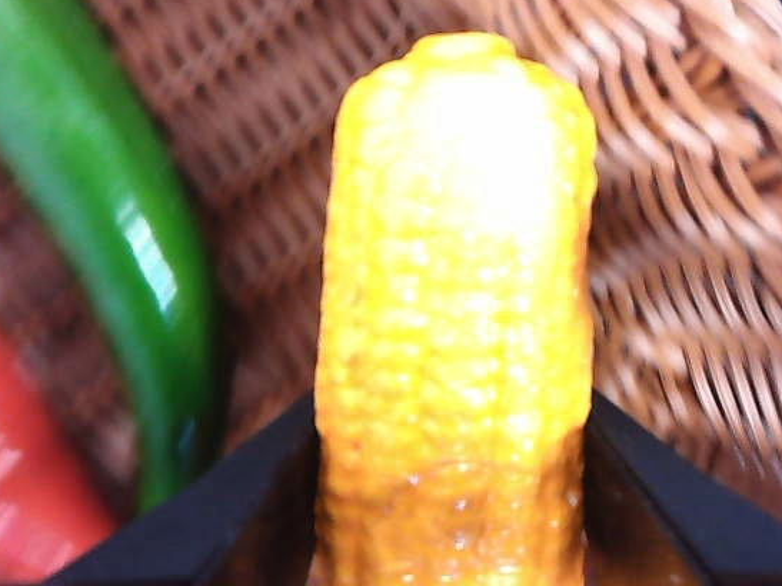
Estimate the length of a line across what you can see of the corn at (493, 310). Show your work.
Actual size ≈ 3.8 cm
Opposite edges: (321, 307), (589, 312)
Apparent size = sqrt((589 - 321)^2 + (312 - 307)^2) = 268 px
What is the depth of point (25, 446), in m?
0.121
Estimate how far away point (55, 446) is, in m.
0.125
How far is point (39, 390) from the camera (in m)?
0.128
